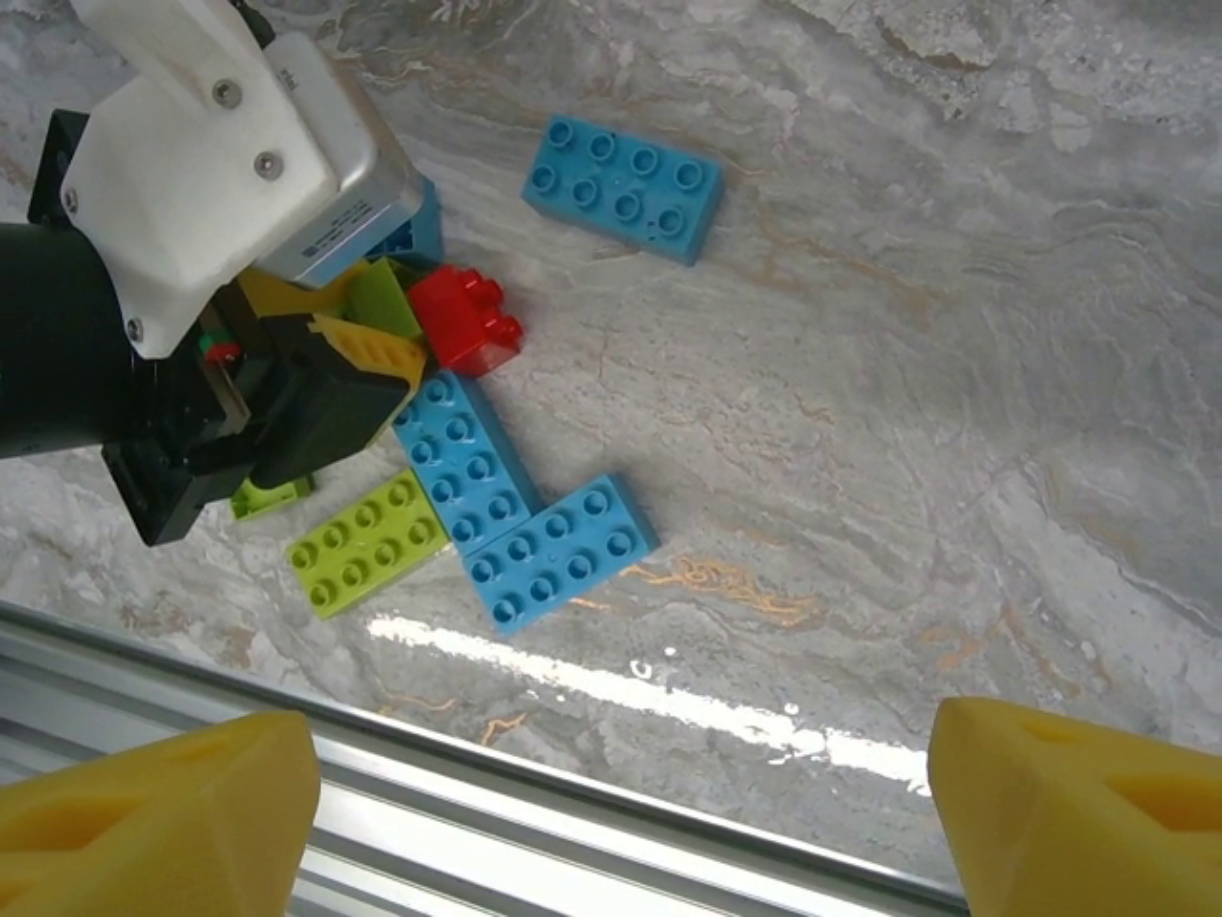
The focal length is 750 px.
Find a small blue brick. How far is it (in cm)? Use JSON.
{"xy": [583, 539], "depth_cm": 25.7}
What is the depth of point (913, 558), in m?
0.249
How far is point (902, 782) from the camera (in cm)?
25.0
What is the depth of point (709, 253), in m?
0.265
